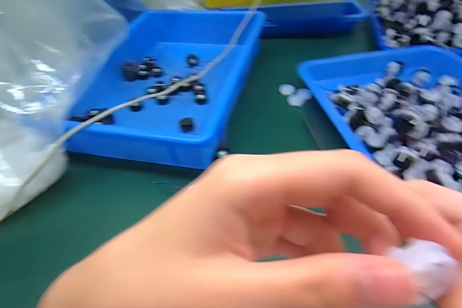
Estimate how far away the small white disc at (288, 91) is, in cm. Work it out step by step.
Opposite edges: (278, 90), (295, 90)
True size ≈ 2.9 cm
Size in pixels = 295 - 278 = 17 px
Focal length ≈ 260 px
Depth = focal length * true size / size in pixels = 260 * 2.9 / 17 = 44.4 cm
